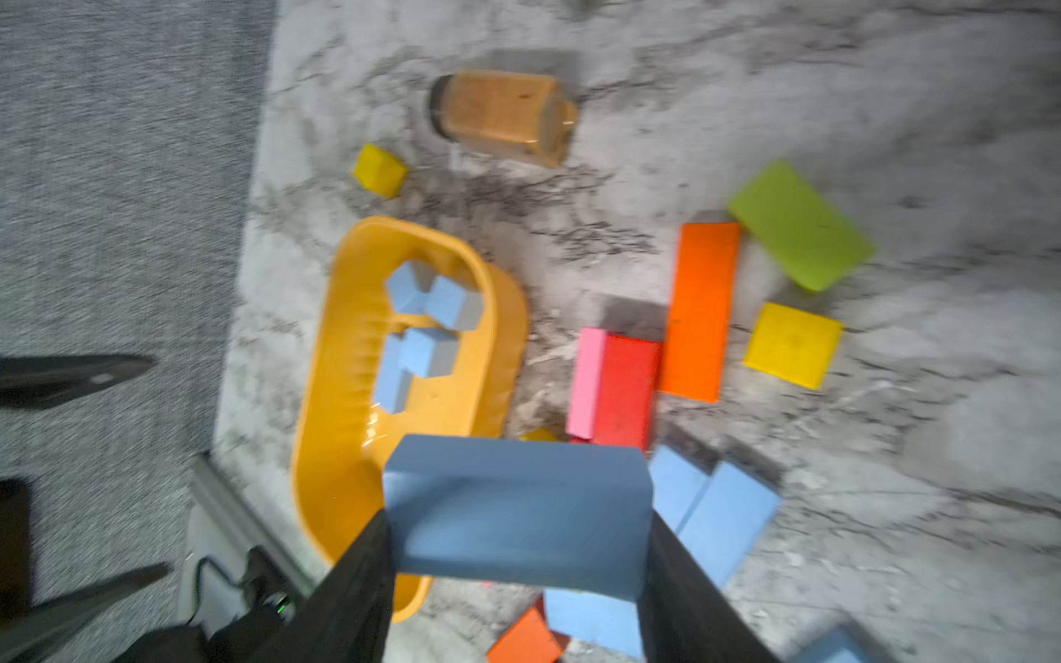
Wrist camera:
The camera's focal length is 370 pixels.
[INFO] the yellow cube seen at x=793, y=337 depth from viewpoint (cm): 16.7
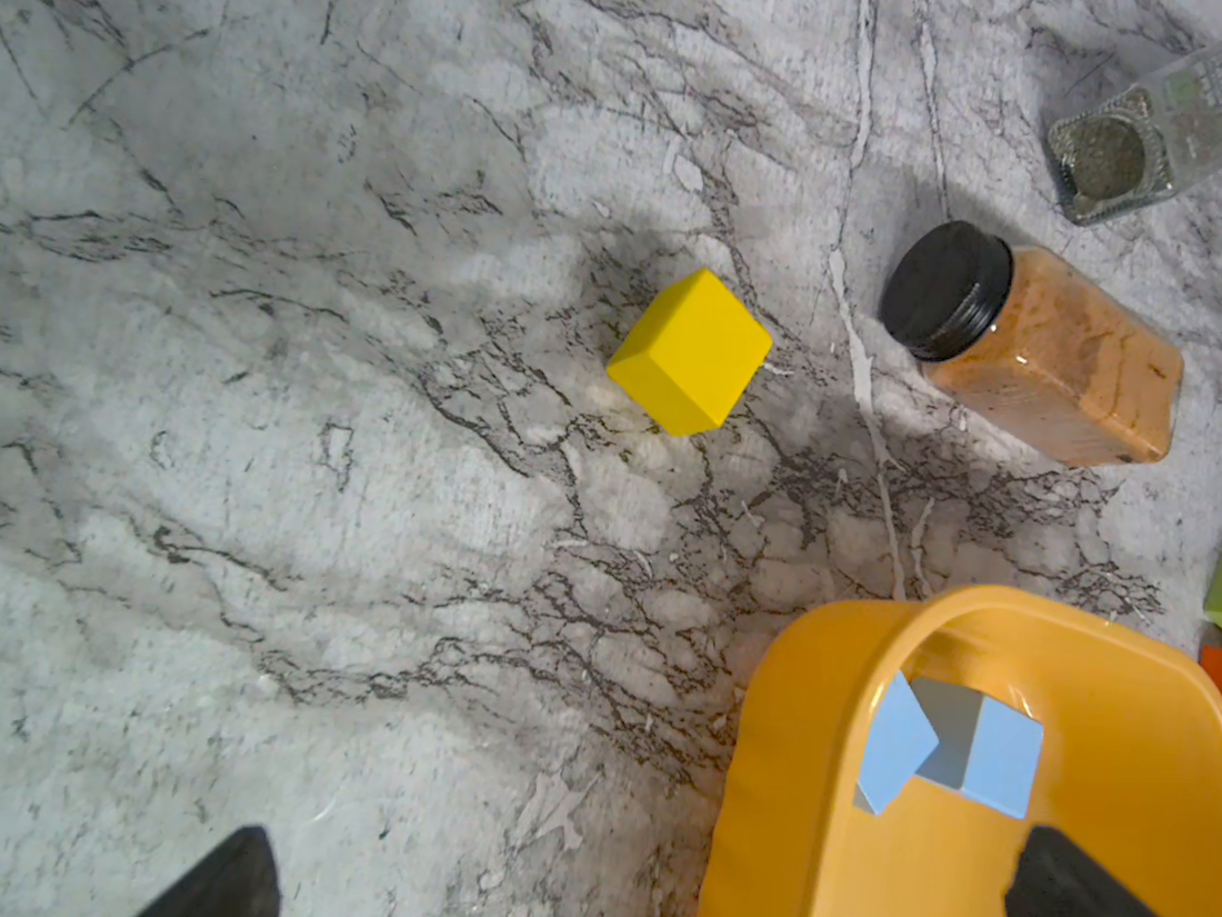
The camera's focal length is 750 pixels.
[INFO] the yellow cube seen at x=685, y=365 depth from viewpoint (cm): 19.6
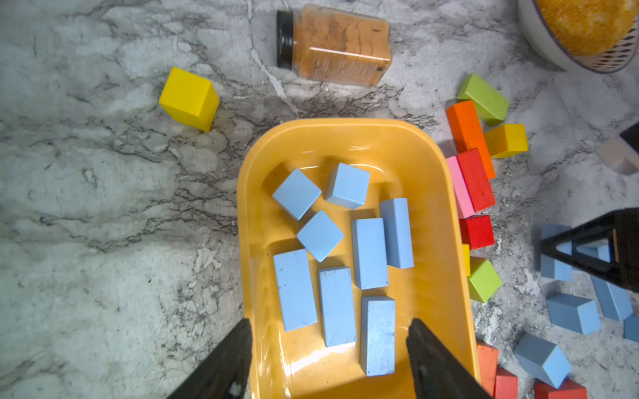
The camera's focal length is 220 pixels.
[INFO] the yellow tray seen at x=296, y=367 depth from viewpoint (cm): 19.5
